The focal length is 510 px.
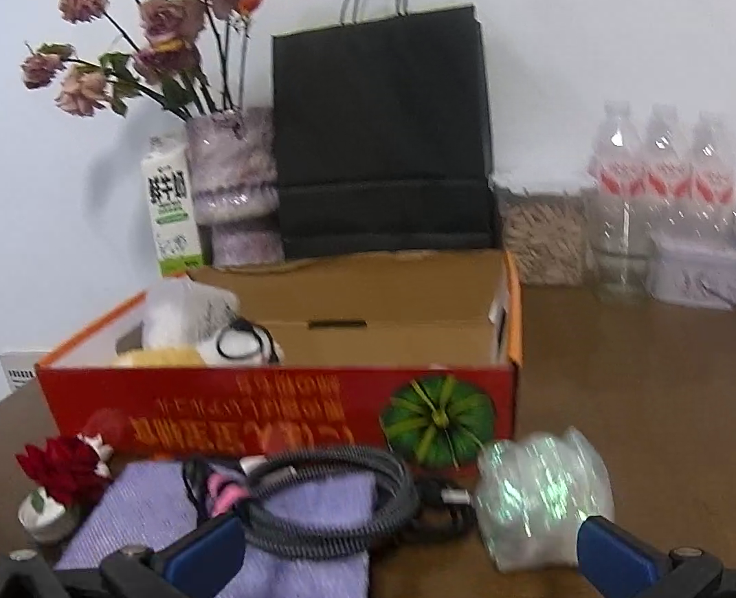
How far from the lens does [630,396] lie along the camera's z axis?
0.325 m

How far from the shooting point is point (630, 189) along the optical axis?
1.773 ft

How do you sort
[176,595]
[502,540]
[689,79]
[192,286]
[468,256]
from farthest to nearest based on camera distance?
[689,79] → [468,256] → [192,286] → [502,540] → [176,595]

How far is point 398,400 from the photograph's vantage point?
0.251 m

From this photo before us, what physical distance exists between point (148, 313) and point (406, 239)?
309 mm

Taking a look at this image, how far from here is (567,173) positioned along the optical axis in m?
0.616

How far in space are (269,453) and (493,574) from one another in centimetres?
14.7

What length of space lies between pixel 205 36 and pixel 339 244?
0.364 metres

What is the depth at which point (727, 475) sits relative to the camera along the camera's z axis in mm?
229

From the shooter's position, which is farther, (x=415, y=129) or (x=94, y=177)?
(x=94, y=177)

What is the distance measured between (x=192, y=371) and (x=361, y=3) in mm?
576

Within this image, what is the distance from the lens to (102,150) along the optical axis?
0.826 metres

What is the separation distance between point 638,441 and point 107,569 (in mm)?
297

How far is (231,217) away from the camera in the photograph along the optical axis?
25.36 inches

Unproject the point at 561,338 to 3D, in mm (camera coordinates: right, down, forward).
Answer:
(170, 31, 430)

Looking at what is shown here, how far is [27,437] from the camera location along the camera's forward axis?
14.46 inches

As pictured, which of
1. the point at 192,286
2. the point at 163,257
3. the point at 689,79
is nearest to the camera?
the point at 192,286

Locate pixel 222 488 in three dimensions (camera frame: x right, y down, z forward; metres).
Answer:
(-0.067, 0.083, 0.213)

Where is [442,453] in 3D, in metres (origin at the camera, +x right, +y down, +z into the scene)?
(0.039, 0.081, 0.257)

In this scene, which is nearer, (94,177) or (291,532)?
(291,532)

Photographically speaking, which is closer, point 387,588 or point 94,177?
point 387,588

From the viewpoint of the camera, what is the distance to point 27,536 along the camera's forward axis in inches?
9.67

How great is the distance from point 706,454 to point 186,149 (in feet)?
2.298
